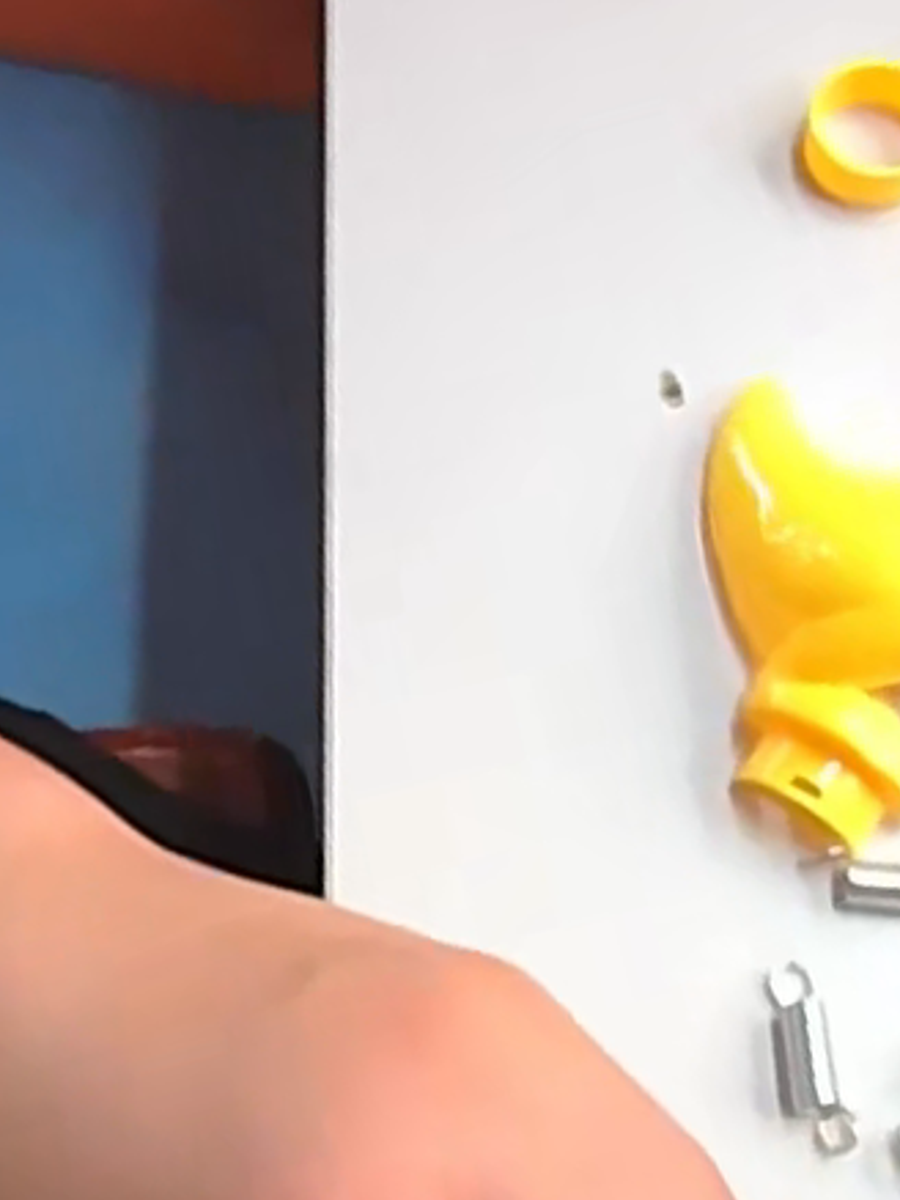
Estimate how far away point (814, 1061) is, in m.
0.246
